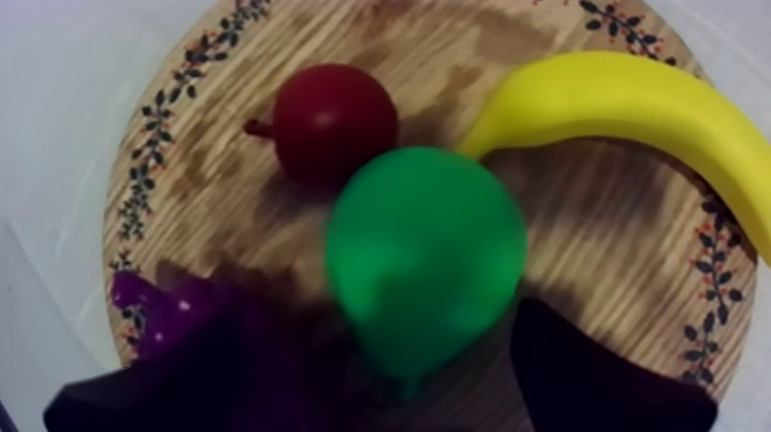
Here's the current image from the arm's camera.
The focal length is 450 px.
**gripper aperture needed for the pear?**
2.5 in

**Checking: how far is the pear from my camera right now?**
4.8 in

